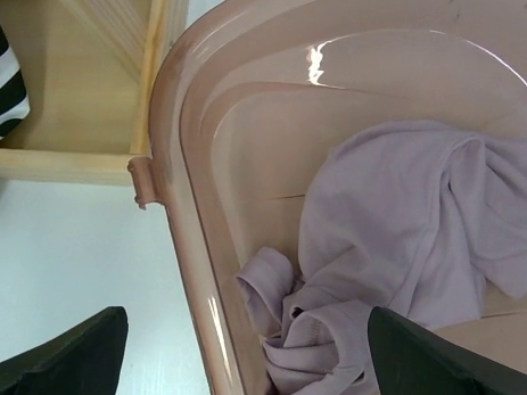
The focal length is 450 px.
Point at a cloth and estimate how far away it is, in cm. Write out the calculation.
Location: (422, 210)
Endpoints: (334, 150), (446, 324)
Size in the image = sqrt((446 - 334)^2 + (324 - 150)^2) = 207 px
Real size ≈ 16.3 cm
Depth = focal length * real size / size in the image = 450 * 16.3 / 207 = 35.4 cm
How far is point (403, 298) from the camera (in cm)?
32.4
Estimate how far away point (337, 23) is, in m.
0.36
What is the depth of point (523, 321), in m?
0.37
